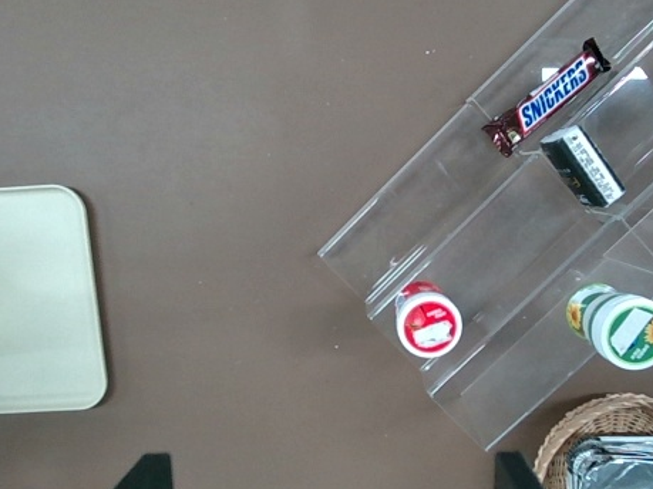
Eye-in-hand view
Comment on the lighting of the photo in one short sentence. The scene is evenly lit, with soft shadows and a few bright reflections on the clear plastic.
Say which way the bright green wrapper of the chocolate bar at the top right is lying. The bar's wrapper is dark brown, not bright green, and it lies diagonally, rising toward the upper right.
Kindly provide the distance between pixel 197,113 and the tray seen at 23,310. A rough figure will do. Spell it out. Two hundred ninety-six millimetres.
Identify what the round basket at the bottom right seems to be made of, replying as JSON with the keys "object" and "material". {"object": "basket", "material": "woven wicker"}
